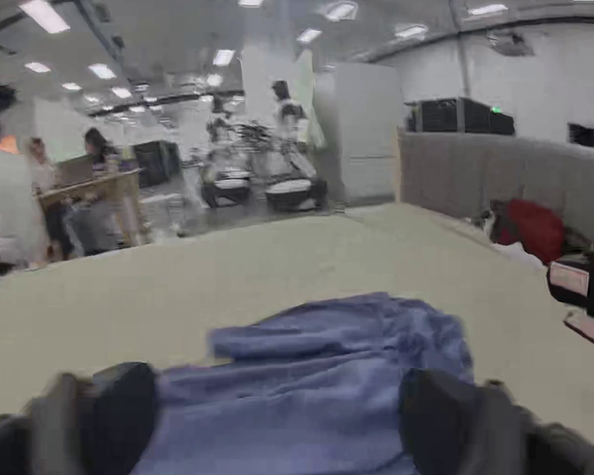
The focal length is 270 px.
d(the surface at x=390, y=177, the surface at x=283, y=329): 3332 millimeters
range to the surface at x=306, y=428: 273 millimeters
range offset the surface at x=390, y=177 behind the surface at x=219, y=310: 2856 millimeters
